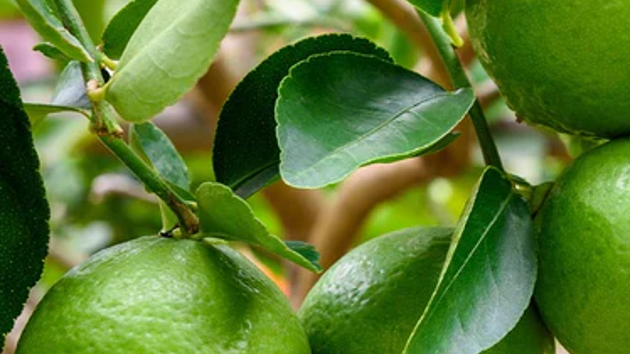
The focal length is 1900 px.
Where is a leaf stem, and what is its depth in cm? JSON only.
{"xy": [464, 83], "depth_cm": 35.3}
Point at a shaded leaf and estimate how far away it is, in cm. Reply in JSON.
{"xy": [357, 117], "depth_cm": 33.4}
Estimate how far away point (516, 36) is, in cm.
33.7
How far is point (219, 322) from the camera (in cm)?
32.3
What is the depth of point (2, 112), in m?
0.325
